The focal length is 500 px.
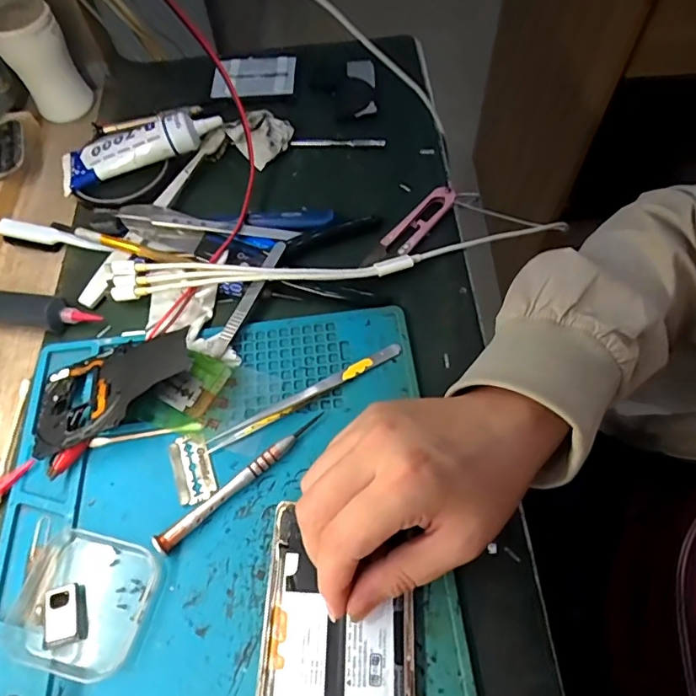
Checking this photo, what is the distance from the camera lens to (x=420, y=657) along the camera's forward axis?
250 millimetres

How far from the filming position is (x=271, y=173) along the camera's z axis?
1.397 ft

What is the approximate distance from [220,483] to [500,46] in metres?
0.710

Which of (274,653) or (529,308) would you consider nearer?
(274,653)

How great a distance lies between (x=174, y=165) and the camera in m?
0.424

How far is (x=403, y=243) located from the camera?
377 millimetres

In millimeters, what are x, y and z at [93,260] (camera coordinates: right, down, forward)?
(-194, -67, 385)

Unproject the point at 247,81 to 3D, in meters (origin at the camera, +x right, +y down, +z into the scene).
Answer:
(-0.095, -0.253, 0.478)

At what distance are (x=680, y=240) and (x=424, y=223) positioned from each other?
6.57 inches

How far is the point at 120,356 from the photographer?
327mm

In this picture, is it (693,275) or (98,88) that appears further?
(98,88)

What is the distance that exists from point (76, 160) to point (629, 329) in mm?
428

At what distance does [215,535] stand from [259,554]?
0.028 m

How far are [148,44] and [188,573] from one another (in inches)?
18.71

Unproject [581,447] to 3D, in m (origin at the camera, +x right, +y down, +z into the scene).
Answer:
(0.115, 0.049, 0.248)

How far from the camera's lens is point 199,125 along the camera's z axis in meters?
0.408

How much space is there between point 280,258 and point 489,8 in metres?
0.491

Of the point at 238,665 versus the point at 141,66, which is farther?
the point at 141,66

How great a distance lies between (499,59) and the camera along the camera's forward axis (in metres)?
0.744

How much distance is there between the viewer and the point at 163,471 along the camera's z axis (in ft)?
0.992

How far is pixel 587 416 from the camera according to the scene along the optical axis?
0.819 feet

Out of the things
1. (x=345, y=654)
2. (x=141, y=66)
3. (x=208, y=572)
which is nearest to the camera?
(x=345, y=654)

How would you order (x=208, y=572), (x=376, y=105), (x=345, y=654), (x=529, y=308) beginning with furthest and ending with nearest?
(x=376, y=105) → (x=529, y=308) → (x=208, y=572) → (x=345, y=654)
